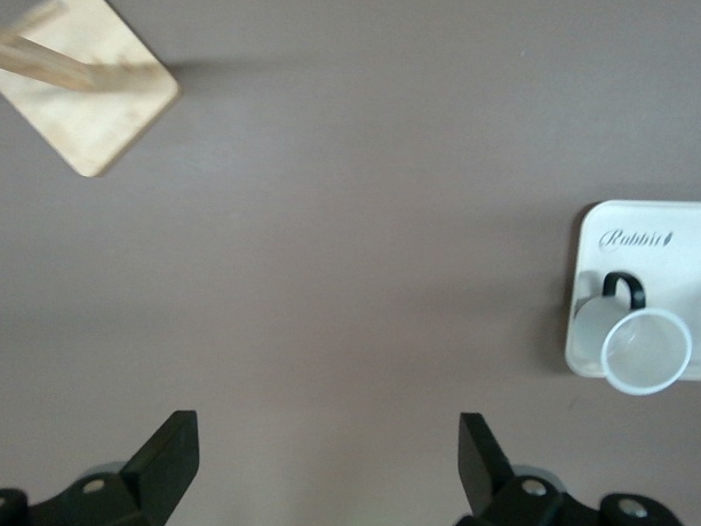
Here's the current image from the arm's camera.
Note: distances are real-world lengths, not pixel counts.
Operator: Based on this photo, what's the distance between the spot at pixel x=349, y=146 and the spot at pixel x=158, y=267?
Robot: 28.0 centimetres
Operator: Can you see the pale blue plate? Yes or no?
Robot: no
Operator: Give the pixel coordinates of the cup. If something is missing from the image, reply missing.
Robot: x=645, y=350
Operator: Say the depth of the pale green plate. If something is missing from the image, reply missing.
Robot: missing
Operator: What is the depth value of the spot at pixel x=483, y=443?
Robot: 12.7 centimetres
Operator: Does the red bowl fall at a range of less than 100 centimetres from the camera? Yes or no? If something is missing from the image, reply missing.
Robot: missing
